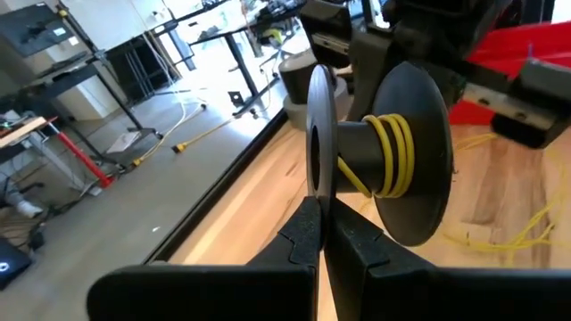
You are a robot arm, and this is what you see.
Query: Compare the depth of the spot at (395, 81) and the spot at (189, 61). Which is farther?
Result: The spot at (189, 61)
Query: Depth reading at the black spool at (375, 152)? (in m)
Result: Approximately 0.11 m
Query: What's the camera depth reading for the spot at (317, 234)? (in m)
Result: Approximately 0.07 m
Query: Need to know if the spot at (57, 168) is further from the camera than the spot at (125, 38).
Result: No
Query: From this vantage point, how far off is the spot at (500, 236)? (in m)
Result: Approximately 0.29 m
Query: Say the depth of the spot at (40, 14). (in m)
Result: Approximately 2.28 m
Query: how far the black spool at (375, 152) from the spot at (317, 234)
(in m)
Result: Approximately 0.05 m
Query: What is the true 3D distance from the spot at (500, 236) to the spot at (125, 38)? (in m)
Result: Approximately 4.04 m
